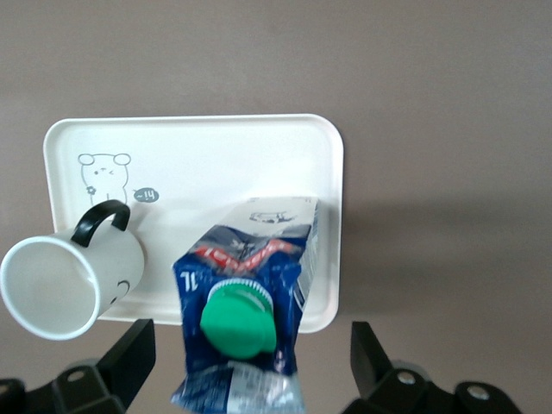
- wrist cam up-down from the gripper's centerline to the green cap: 11 mm up.
- required fingertip move to reach the tray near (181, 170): 88 mm left, 77 mm up and 196 mm forward.
- the white cup sideways correction: 208 mm left.
- fingers to the white cup forward along the gripper's axis: 173 mm.
- lateral correction for the green cap: 7 mm left.
